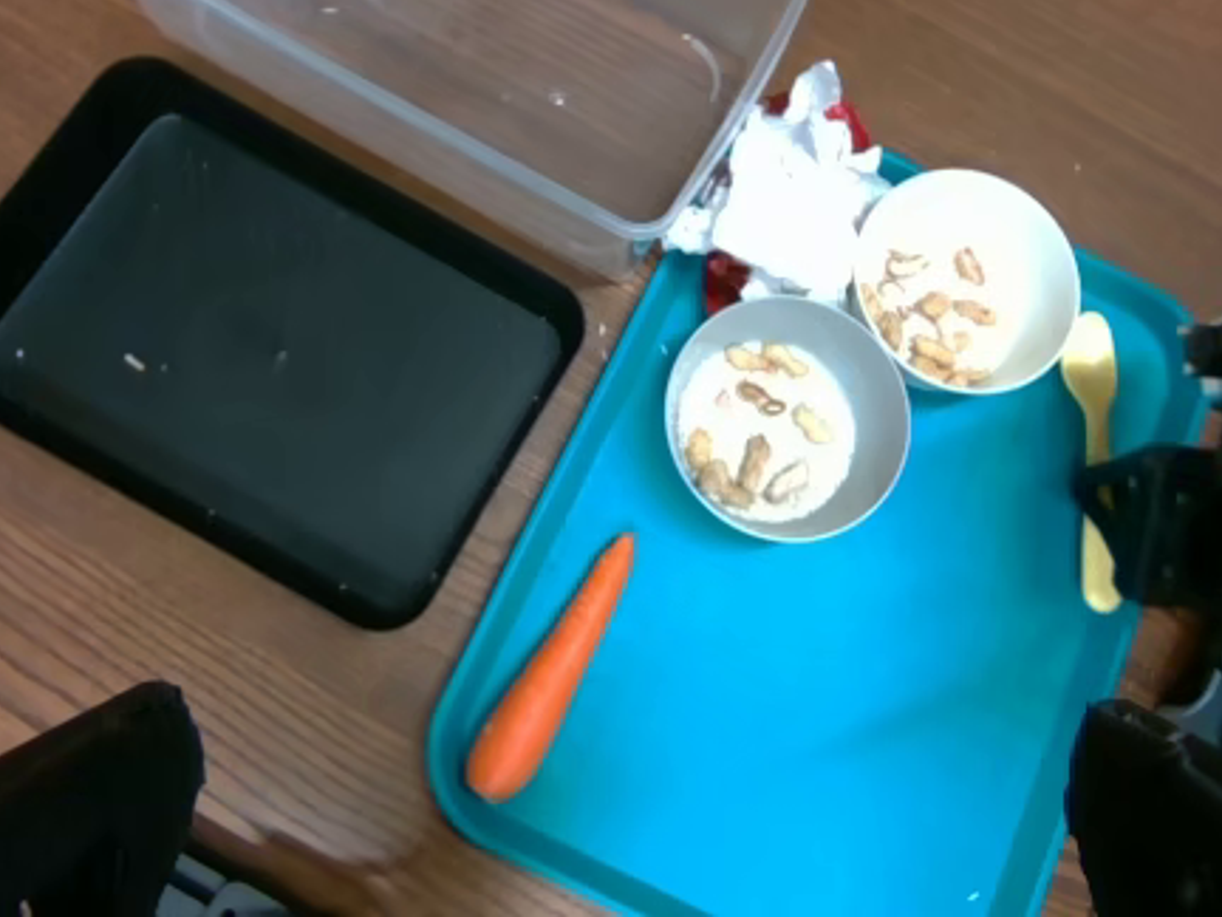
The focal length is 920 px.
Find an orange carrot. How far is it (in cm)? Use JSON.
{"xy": [516, 737], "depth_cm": 41.6}
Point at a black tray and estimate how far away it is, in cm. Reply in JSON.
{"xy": [216, 318], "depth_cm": 46.5}
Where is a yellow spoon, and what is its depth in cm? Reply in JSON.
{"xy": [1090, 355], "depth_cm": 49.6}
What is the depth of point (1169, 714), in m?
0.47
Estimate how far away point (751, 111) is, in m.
0.43
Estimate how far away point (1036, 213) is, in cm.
47.7
